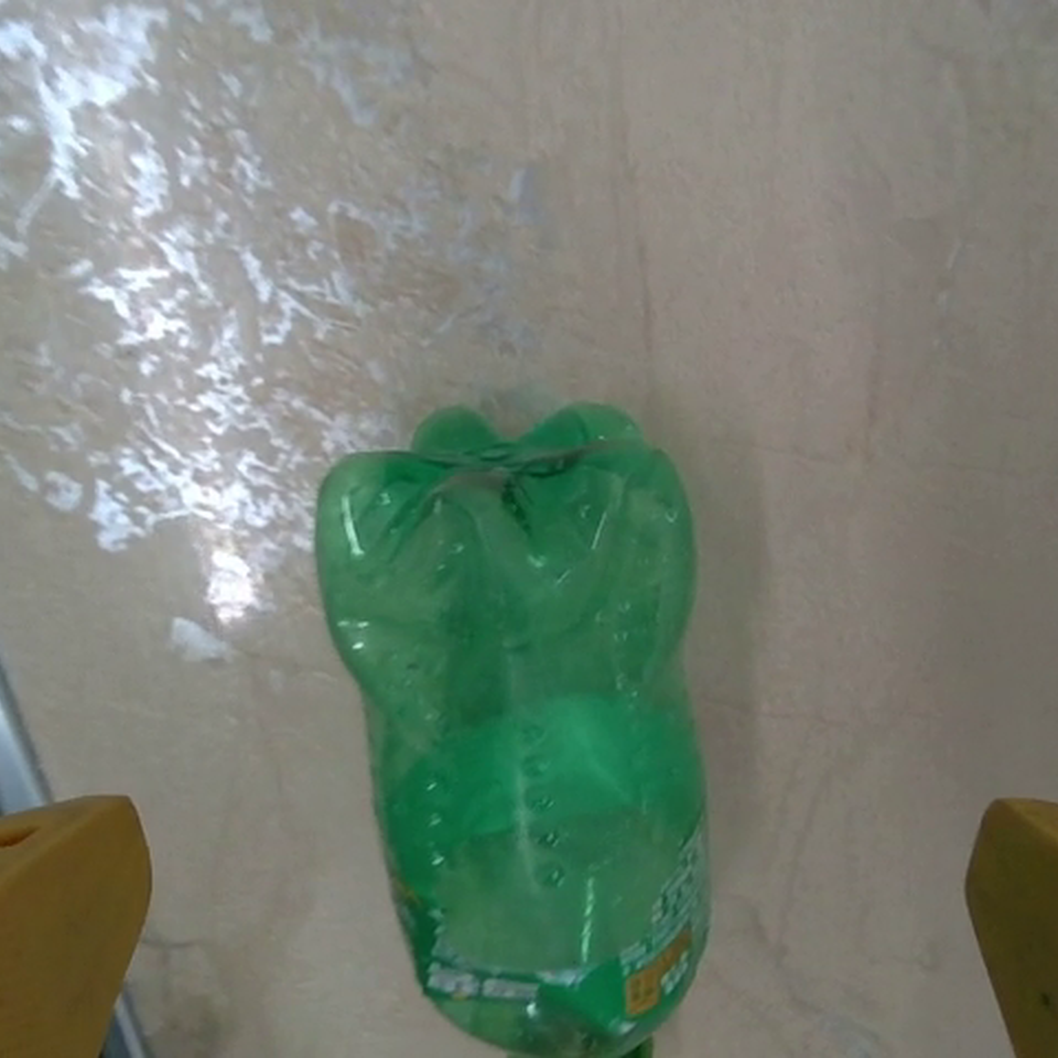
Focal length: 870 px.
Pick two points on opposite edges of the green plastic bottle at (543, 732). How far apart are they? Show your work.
Real size ≈ 5.7 cm
Endpoints: (370, 739), (693, 726)
Size in pixels = sqrt((693 - 370)^2 + (739 - 726)^2) = 323 px
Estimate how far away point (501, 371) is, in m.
0.175
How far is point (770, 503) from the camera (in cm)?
18.6
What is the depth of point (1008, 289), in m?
0.177
